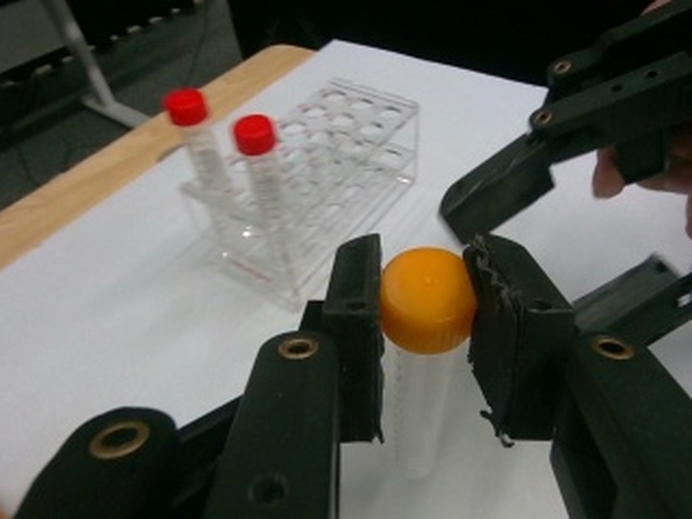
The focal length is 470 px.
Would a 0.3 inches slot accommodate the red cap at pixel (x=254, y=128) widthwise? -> nope
